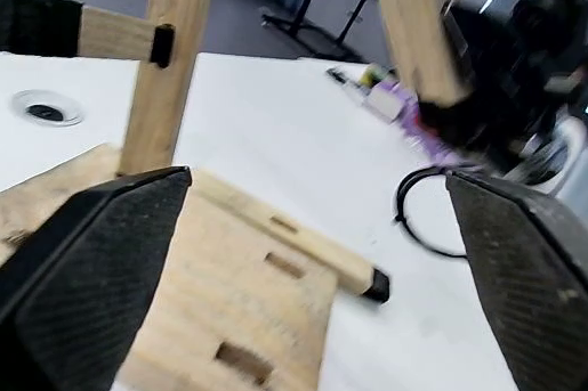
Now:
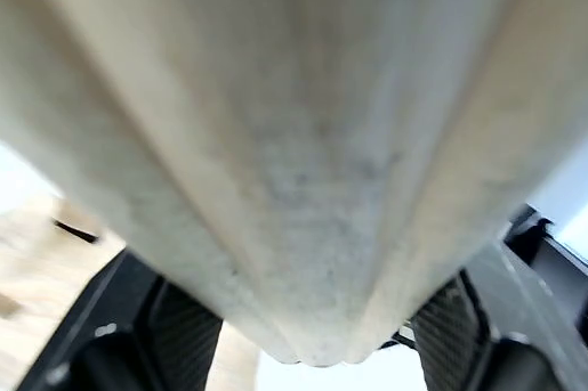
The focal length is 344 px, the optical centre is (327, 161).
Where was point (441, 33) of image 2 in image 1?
out of view
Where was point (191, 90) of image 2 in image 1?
out of view
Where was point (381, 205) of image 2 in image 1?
out of view
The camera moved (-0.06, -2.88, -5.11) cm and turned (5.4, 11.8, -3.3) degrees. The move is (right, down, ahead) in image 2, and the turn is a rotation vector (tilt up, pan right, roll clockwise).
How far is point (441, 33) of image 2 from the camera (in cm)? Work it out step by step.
In image 1: out of view, so can't triangulate
Depth ≈ 3.5 cm
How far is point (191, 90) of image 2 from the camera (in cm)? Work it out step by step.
In image 1: out of view, so can't triangulate
Depth ≈ 3.8 cm
